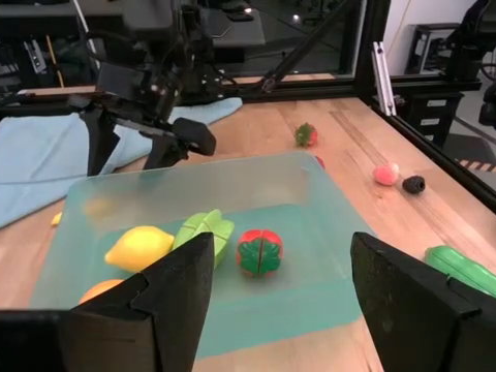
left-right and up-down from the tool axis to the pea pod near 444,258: right 16 cm, down 11 cm
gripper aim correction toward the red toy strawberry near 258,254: left 1 cm, down 10 cm
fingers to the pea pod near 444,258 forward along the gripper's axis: 17 cm
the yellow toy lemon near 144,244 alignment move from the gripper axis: left 11 cm, down 9 cm
